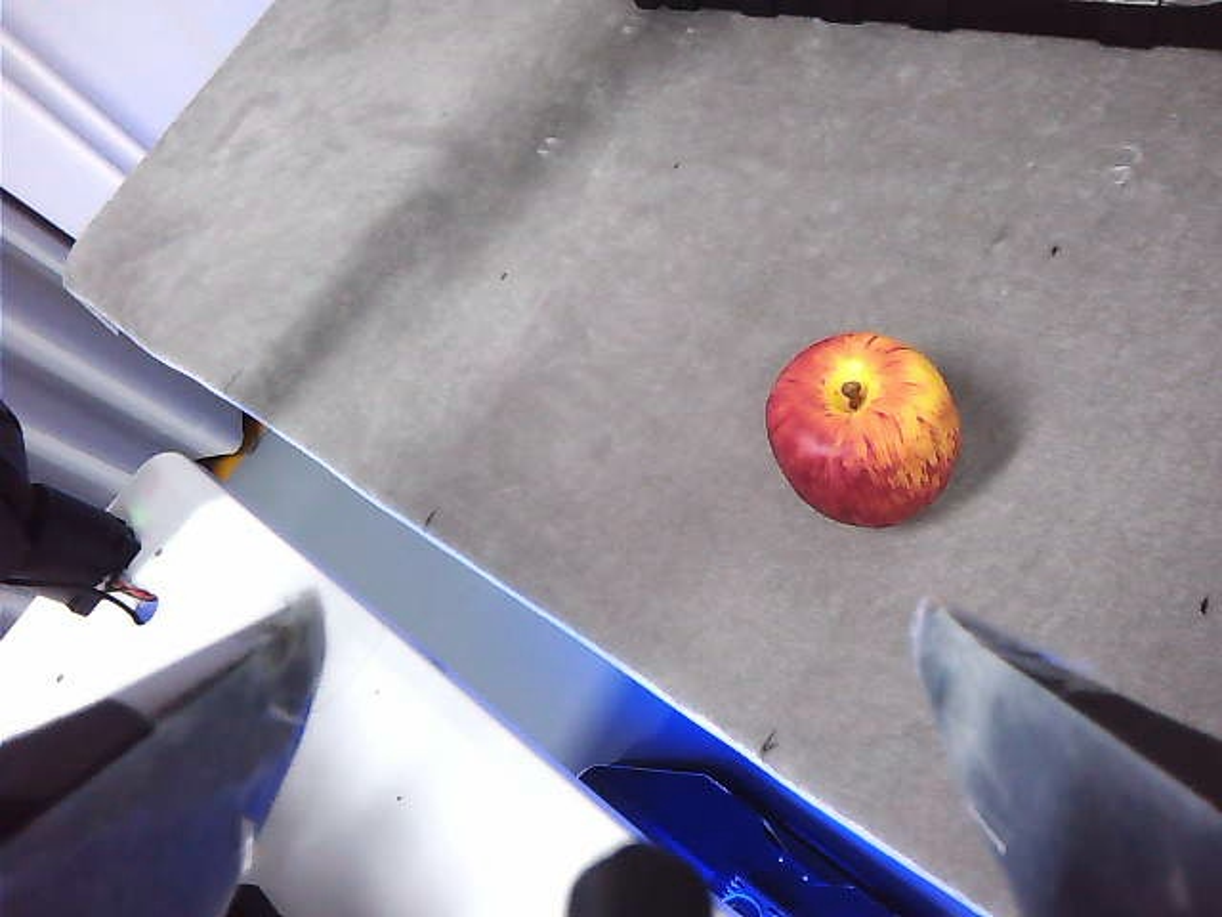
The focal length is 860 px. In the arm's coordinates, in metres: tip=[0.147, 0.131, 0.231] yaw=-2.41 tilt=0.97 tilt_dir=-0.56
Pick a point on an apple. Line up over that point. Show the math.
Apple: at (863, 415)
Spot straight below the gripper: (849, 832)
Offset right in the picture ≈ 0.033 m
Offset up in the picture ≈ 0.128 m
Picture right, in the arm's axes = (cos(yaw), sin(yaw)) = (cos(-2.41), sin(-2.41)) = (-0.744, -0.668)
Picture up, in the arm's axes = (-sin(yaw), cos(yaw)) = (0.668, -0.744)
Move = offset right · picture right + offset up · picture up = 0.033 · (-0.744, -0.668) + 0.128 · (0.668, -0.744) = (0.061, -0.117) m
New position = tip + move = (0.147, 0.131) + (0.061, -0.117) = (0.208, 0.014) m
Distance to move = √(0.061² + (-0.117)²) = 0.132 m
Lined up before moving (within 0.02 m)? 0.132 ≥ 0.02, so no
